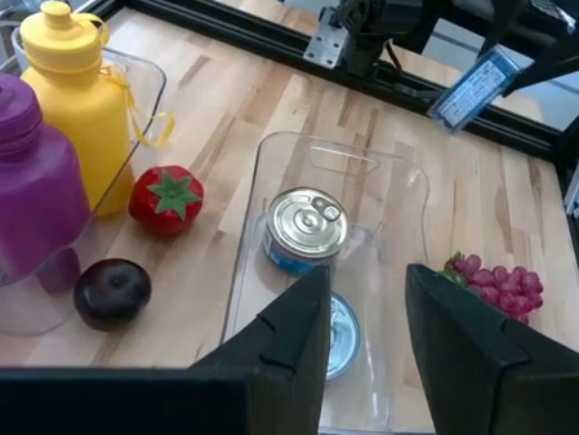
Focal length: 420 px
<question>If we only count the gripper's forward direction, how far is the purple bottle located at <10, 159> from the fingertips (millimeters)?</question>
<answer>I'd say 151 mm.</answer>
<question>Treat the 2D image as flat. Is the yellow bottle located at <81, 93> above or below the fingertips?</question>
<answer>In the 2D image, the yellow bottle located at <81, 93> is above the fingertips.</answer>
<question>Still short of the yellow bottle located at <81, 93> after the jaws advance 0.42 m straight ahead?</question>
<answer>no</answer>
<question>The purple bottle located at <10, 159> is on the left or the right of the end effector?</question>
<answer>Left for the purple bottle located at <10, 159>.</answer>
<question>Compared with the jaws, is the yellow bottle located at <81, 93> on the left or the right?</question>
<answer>Left, that's it.</answer>
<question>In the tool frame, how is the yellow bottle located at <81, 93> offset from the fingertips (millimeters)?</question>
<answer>You'd move 199 mm left, 29 mm up and 222 mm forward.</answer>
